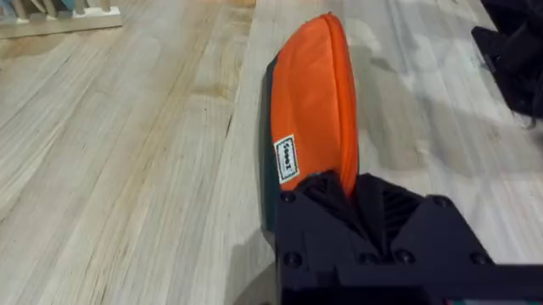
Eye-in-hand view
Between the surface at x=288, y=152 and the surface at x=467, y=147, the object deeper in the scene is the surface at x=467, y=147.
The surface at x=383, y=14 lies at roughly 512 millimeters from the camera.
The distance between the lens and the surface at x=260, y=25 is 415 millimeters.
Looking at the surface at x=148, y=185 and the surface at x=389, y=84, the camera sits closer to the surface at x=148, y=185.
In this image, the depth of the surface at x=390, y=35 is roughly 481 millimeters.
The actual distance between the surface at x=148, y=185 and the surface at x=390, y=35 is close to 423 millimeters.
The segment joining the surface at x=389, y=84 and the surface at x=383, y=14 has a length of 177 millimeters.
